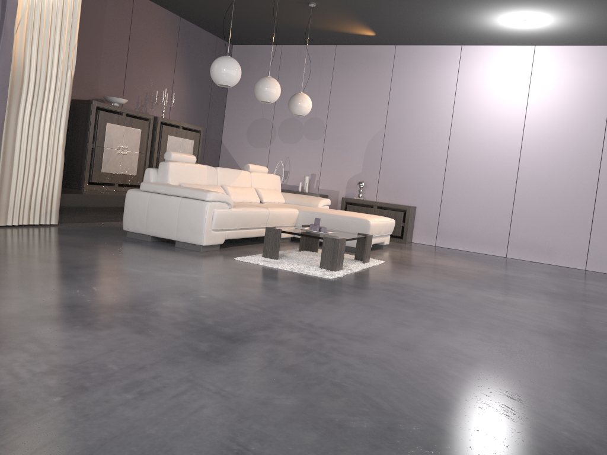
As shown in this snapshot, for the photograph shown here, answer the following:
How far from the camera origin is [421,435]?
61.6 inches

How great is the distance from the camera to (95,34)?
262 inches

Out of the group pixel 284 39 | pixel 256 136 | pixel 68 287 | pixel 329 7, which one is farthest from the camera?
pixel 256 136

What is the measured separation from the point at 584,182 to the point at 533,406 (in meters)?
6.00

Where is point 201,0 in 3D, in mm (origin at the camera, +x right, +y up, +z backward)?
(-1391, 2740, -7144)

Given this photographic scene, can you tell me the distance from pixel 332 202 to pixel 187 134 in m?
2.54

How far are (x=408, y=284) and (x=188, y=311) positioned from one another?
212 centimetres

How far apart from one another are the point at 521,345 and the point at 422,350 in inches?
26.4

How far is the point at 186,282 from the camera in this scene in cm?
326

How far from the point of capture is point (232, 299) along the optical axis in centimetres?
297

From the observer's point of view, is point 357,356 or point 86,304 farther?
point 86,304

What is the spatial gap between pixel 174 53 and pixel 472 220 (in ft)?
16.8

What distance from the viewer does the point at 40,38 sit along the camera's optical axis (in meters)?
4.70

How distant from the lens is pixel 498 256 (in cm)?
751

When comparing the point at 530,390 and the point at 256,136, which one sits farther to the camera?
the point at 256,136

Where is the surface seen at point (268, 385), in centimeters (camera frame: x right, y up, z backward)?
(-12, -63, -180)

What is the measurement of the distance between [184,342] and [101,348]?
1.07 ft

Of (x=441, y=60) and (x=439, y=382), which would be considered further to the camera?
(x=441, y=60)

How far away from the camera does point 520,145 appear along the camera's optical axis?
739 cm

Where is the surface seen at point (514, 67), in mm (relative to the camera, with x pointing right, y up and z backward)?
(2994, 1904, -7439)

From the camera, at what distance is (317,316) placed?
9.31 feet

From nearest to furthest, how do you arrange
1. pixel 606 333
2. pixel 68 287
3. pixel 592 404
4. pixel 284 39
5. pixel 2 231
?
pixel 592 404 < pixel 68 287 < pixel 606 333 < pixel 2 231 < pixel 284 39

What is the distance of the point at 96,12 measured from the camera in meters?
6.62
